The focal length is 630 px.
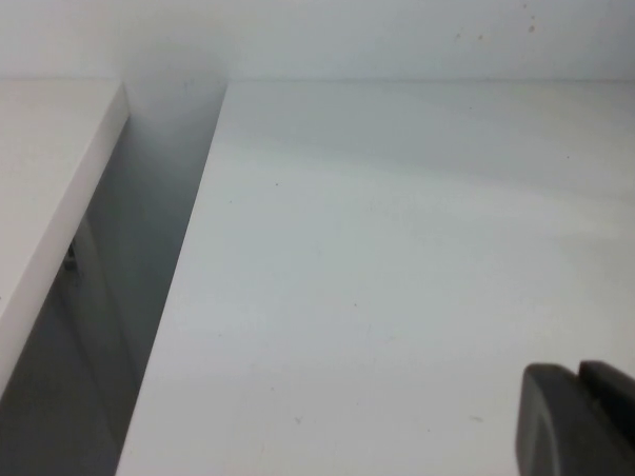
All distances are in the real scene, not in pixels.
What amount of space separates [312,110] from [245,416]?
283 millimetres

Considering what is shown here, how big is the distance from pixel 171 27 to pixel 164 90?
5.2cm

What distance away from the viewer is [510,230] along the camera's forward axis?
15.14 inches

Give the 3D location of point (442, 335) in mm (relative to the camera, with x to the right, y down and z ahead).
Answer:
(63, 49, 318)

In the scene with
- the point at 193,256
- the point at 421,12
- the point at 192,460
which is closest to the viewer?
the point at 192,460

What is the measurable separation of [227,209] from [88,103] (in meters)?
0.160

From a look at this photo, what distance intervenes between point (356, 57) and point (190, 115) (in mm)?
144

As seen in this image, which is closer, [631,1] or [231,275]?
[231,275]

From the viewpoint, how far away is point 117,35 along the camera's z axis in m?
0.482

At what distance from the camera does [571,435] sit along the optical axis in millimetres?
83

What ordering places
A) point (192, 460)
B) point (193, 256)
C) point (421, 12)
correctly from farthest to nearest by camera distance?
point (421, 12)
point (193, 256)
point (192, 460)

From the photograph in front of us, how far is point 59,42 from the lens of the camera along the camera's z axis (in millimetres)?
483

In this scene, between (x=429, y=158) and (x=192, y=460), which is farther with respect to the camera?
(x=429, y=158)

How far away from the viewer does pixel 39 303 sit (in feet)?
1.163

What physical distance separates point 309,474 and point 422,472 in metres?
0.047

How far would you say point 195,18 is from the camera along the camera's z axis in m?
0.479

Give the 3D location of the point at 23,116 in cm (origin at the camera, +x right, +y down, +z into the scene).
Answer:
(-21.0, -8.7, 46.1)

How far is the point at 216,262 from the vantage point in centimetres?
35.5

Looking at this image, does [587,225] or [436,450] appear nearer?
[436,450]

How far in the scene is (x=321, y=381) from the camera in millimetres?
293

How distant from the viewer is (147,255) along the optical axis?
2.040 feet

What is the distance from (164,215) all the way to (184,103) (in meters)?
0.118

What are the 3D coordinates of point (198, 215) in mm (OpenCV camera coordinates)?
(-72, -14, 386)
